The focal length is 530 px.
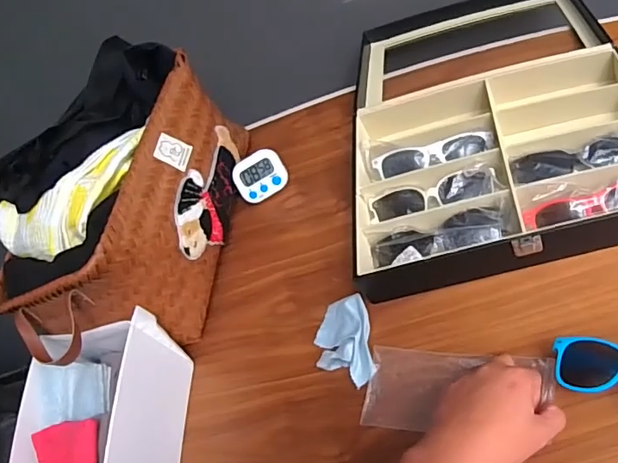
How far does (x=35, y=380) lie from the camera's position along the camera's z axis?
0.59 meters

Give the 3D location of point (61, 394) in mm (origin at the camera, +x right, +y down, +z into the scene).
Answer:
(-317, 186, 588)

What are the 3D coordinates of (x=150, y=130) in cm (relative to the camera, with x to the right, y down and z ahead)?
(-19.4, -12.1, 61.4)

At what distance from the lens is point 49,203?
573 mm

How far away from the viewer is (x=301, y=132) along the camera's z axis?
757mm

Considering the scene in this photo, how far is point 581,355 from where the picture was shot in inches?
16.02

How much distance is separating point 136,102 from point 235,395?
39.5cm

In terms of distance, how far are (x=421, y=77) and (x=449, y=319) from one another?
0.37m

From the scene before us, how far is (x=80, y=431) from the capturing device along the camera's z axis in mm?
496

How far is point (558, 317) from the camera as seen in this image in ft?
1.41

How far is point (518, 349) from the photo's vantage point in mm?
431

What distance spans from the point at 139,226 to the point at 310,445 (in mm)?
285

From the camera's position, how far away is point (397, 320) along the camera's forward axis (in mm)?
520

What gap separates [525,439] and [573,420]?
0.08 metres

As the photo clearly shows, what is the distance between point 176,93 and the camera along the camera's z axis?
666 mm

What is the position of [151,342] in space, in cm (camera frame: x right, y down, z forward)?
(-17.4, 11.3, 55.1)
